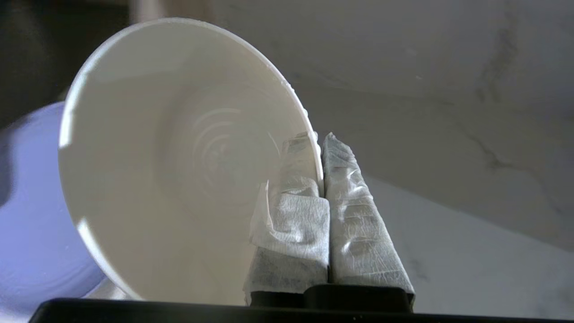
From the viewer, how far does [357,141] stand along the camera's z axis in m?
0.466

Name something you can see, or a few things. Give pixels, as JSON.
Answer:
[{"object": "lilac plate", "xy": [31, 216]}, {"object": "small white bowl", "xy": [179, 170]}]
